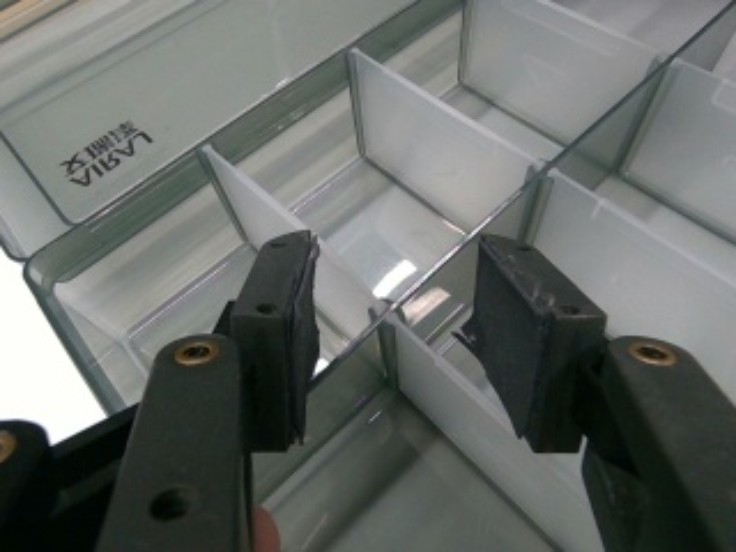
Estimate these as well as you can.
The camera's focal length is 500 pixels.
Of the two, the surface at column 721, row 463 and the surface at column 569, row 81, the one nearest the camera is the surface at column 721, row 463.
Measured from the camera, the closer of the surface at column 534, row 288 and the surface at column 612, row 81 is the surface at column 534, row 288.
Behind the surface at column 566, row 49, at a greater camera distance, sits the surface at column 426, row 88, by 42 mm.
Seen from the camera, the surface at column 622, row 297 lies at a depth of 117 mm.
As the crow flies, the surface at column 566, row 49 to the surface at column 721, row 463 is 130 mm.
